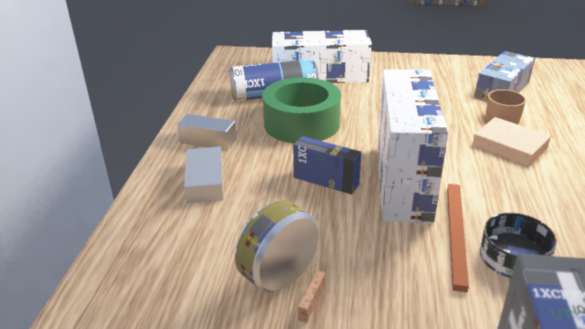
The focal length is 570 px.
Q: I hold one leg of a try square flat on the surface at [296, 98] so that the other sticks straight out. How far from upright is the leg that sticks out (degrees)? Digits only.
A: 90
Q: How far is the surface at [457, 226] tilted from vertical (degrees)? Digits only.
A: 90
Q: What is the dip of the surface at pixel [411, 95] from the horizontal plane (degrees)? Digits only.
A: 0
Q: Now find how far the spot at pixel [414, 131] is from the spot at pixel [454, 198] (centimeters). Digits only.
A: 13
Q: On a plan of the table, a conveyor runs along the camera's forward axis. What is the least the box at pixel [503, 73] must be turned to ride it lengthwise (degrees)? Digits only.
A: 39
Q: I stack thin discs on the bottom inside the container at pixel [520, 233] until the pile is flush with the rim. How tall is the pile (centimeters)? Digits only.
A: 3
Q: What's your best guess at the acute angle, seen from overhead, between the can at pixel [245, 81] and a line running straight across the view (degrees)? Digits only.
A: 11
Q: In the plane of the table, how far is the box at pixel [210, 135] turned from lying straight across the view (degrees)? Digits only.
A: 18
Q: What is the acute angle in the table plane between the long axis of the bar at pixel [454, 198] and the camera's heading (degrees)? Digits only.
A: 12
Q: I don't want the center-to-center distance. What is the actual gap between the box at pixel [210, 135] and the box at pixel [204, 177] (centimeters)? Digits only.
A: 3
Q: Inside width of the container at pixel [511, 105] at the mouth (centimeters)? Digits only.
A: 5
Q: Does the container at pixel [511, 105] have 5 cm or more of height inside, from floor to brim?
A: no
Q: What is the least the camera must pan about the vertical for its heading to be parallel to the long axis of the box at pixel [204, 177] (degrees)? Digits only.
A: 6
